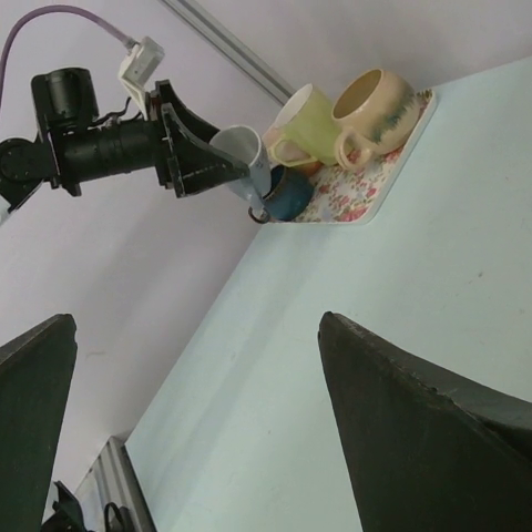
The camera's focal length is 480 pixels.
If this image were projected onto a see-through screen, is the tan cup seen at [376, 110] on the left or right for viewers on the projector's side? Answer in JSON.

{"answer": "right"}

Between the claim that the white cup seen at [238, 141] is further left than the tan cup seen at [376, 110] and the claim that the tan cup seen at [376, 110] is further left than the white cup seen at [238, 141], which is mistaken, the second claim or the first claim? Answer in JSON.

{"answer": "the second claim"}

